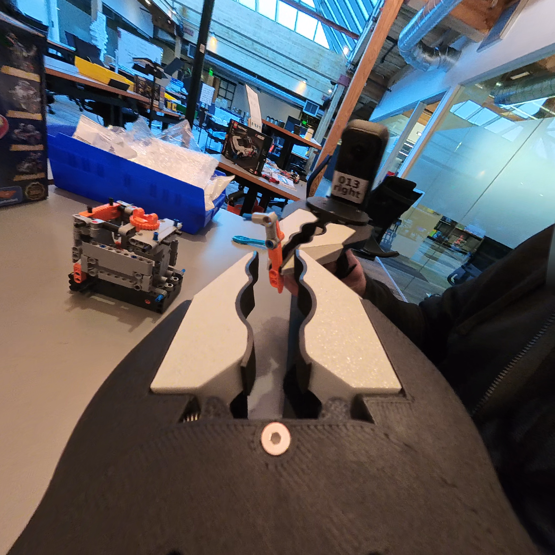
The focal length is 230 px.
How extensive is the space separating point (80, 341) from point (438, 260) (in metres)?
4.520

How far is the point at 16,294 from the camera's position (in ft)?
0.791

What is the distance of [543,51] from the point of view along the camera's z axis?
2.107m

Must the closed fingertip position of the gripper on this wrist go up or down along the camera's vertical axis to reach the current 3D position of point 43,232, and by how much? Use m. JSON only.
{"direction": "up", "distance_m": 0.048}

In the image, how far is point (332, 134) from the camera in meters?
3.431

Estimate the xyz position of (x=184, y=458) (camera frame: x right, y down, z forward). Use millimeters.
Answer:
(-19, 36, 46)

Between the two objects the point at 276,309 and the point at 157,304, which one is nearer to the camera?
the point at 157,304

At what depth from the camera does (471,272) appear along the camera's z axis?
268.2 centimetres

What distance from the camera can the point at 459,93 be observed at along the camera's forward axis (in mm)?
3157

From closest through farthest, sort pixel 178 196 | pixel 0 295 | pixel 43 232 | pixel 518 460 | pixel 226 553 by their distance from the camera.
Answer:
pixel 226 553
pixel 518 460
pixel 0 295
pixel 43 232
pixel 178 196

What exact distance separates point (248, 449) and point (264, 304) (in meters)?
0.340

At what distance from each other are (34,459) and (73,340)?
0.328ft

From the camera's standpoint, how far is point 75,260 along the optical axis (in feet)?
0.817

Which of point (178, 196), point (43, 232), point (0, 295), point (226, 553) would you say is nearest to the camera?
point (226, 553)

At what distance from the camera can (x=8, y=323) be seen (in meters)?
0.216

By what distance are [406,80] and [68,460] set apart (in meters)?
6.780

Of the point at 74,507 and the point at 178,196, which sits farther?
the point at 178,196

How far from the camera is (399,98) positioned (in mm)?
4786

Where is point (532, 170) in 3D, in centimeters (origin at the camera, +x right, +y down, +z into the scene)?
(265.0, -111.4, 242.1)

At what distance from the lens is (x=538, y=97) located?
2644mm

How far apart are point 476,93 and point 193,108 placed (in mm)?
3914

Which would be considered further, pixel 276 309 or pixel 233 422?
pixel 276 309

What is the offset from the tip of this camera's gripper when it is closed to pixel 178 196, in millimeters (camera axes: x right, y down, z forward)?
(-186, -138, 287)

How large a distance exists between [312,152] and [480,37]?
8.535 feet

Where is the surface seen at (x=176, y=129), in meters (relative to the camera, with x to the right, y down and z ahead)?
(-0.247, -0.362, 0.570)

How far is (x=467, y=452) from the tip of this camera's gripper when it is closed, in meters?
0.122

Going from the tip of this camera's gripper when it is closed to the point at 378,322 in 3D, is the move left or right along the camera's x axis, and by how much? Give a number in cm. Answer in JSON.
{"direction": "right", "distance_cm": 3.6}
